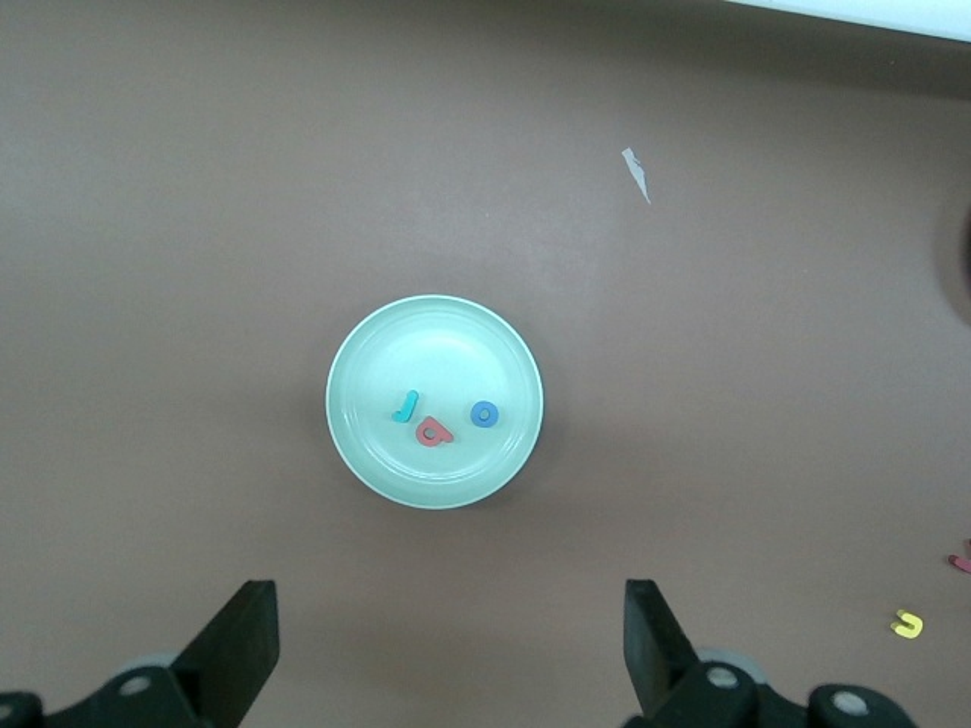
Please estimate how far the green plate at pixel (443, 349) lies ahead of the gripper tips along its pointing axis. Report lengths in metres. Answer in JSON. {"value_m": 0.398}
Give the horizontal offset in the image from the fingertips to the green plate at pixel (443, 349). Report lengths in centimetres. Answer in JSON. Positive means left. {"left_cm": 3.4}
